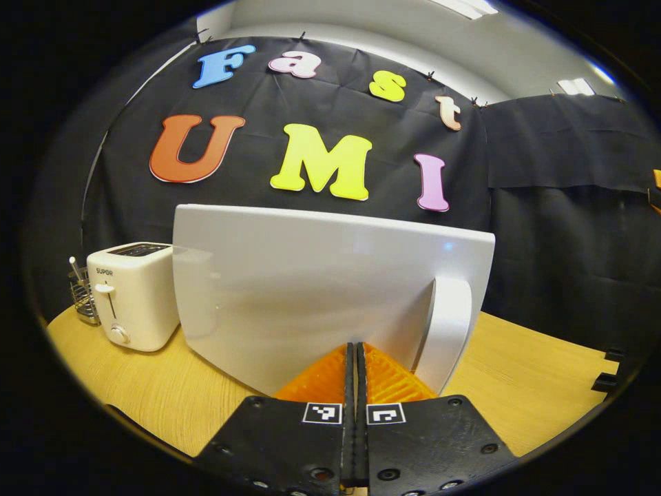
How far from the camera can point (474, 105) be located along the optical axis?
37.53 inches

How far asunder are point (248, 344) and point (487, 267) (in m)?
0.223

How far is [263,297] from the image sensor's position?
17.4cm

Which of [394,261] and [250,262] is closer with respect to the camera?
[394,261]

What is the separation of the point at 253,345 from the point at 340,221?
0.158m

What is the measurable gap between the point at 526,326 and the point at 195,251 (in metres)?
1.278

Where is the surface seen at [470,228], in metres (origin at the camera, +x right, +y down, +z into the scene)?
(0.712, -0.119, 0.958)

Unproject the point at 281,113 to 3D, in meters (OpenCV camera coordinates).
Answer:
(-0.206, -0.575, 0.677)

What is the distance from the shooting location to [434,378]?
0.116 m

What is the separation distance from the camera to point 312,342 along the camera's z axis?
16.3 centimetres

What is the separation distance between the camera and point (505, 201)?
89.2 centimetres

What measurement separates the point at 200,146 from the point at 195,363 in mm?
721

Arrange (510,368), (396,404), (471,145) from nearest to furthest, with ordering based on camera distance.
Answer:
(396,404), (510,368), (471,145)

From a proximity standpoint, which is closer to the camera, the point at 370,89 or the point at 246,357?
the point at 246,357

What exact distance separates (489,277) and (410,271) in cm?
118.4

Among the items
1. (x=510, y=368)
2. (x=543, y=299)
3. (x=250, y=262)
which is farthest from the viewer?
(x=543, y=299)

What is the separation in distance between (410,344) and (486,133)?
1537mm

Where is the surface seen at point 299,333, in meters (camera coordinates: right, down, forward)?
(-0.027, 0.078, 0.166)

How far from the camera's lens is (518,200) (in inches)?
31.75

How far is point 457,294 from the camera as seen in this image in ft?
0.398

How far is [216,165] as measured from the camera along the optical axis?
0.619m

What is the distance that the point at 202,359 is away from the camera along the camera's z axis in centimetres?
25.4

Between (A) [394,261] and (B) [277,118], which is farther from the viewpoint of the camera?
(B) [277,118]
